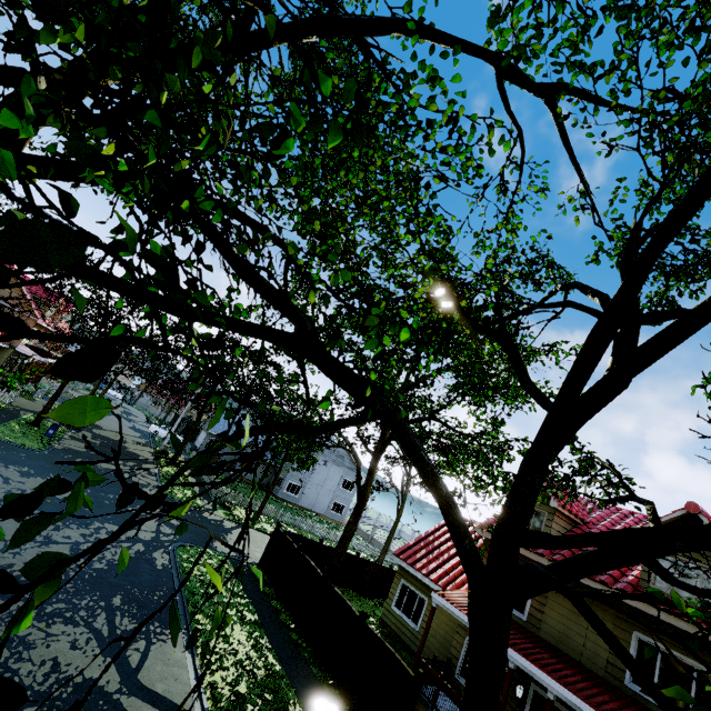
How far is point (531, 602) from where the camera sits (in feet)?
41.8

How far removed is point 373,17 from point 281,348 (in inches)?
367

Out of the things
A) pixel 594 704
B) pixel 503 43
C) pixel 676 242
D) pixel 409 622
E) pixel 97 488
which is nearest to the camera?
pixel 503 43

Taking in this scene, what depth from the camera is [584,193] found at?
10125 millimetres

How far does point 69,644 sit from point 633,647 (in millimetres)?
14917

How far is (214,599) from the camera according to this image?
13.1 meters

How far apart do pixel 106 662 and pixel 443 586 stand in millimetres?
12882

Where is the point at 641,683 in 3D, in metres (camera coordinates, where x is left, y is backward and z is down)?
(-2.32, -2.88, 2.66)

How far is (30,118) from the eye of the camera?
2184mm

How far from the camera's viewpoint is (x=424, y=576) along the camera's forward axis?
1712 centimetres

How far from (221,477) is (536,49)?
135 ft

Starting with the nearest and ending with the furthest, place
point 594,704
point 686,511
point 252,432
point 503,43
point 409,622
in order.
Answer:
point 252,432, point 503,43, point 594,704, point 686,511, point 409,622

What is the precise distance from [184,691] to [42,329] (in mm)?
40200

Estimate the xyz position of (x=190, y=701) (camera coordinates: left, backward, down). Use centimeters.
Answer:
(390, -840, 818)

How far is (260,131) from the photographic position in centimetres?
213

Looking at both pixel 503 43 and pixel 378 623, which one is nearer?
pixel 503 43

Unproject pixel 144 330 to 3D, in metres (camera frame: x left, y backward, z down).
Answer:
(2.50, -4.22, -0.30)

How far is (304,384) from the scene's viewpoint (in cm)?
233

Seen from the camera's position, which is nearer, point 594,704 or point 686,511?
point 594,704

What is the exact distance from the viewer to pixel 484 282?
300 inches

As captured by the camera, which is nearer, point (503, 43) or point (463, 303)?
point (503, 43)

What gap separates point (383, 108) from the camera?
7.84 meters

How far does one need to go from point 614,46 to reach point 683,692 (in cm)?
902
